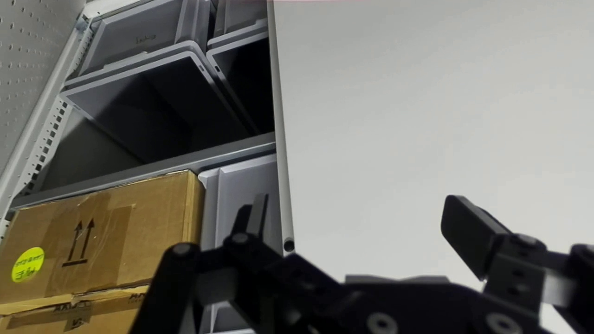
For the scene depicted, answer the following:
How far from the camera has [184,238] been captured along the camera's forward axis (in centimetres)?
50.9

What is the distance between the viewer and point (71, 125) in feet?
2.791

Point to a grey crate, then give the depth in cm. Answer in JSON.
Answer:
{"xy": [232, 190], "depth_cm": 54.5}

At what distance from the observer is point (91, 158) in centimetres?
89.2

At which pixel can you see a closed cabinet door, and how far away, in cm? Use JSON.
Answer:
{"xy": [417, 116], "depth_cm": 43.6}

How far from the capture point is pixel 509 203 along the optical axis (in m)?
0.355

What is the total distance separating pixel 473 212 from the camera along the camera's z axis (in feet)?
0.440

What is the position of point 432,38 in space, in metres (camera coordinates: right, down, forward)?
(0.222, -0.203, 0.502)

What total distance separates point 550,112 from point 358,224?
0.905ft

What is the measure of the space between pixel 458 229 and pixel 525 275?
5.5 cm

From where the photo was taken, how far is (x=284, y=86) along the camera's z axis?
538 millimetres

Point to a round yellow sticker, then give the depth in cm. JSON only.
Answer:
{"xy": [28, 264], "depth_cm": 56.6}

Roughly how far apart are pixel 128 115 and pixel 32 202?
18.80 inches

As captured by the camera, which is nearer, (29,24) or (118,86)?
(29,24)

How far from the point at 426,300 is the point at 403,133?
1.218 feet

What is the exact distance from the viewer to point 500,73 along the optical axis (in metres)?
0.437

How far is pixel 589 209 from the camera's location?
1.104 ft

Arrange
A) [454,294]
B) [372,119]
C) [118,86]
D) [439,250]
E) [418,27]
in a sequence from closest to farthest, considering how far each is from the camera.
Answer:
[454,294], [439,250], [372,119], [418,27], [118,86]

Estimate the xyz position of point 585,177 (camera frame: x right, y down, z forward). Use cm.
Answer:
(32.4, 1.2, 35.2)

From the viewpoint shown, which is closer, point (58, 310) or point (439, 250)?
point (439, 250)
